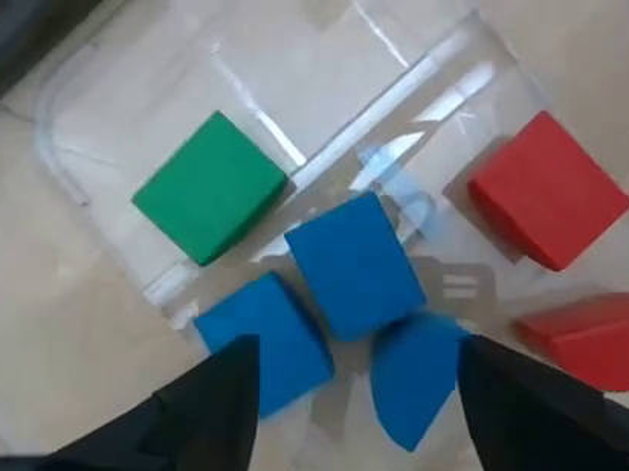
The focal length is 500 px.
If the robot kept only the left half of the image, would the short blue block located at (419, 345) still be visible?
No.

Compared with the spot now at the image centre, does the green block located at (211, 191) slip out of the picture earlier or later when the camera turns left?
Later.

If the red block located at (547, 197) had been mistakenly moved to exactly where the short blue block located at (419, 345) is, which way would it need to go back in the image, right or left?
Right.

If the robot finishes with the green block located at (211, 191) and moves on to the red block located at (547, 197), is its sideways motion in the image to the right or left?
Right.

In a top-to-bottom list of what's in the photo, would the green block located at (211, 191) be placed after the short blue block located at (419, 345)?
No.

